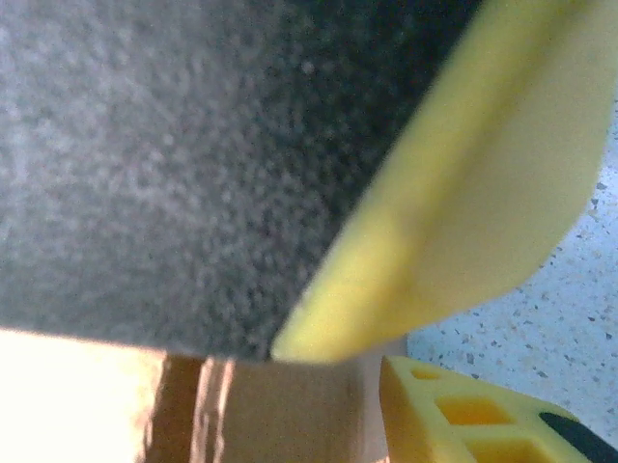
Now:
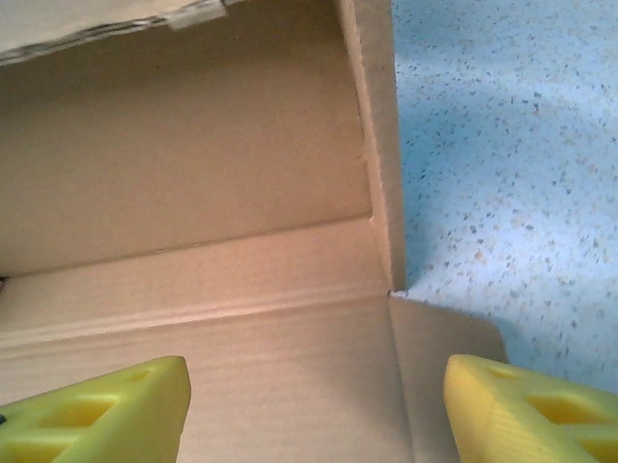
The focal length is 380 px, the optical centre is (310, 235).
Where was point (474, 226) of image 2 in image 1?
[472, 354]
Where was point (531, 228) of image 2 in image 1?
[544, 375]
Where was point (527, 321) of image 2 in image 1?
out of view
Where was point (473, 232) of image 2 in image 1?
[469, 363]
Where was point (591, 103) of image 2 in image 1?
out of view
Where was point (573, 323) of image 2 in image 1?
out of view
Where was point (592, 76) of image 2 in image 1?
out of view
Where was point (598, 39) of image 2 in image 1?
out of view
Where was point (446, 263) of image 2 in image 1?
hidden
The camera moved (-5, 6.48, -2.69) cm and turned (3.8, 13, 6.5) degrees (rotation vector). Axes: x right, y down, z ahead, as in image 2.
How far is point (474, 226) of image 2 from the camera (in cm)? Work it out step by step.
Same point in image 1: (472, 354)
Lens distortion: small
Without the rotation = (472, 354) rotated by (-3.8, -13, -6.5) degrees = (393, 359)
Parallax in y = 359 - 226 = 133 px
Pixels from centre = 359 - 235 = 124 px
Depth = (focal length * move down - pixels from centre * move ahead) / parallax = (380 * 6.48 - 124 * (-2.69)) / 133 = (2462.4 - (-333.56)) / 133 = 2795.96 / 133 = 21.0 cm
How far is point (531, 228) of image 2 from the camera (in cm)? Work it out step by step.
Same point in image 1: (544, 375)
Lens distortion: small
Without the rotation = (544, 375) rotated by (-3.8, -13, -6.5) degrees = (456, 367)
Parallax in y = 367 - 228 = 139 px
Pixels from centre = 367 - 235 = 132 px
Depth = (focal length * move down - pixels from centre * move ahead) / parallax = (380 * 6.48 - 132 * (-2.69)) / 139 = (2462.4 - (-355.08)) / 139 = 2817.48 / 139 = 20.3 cm
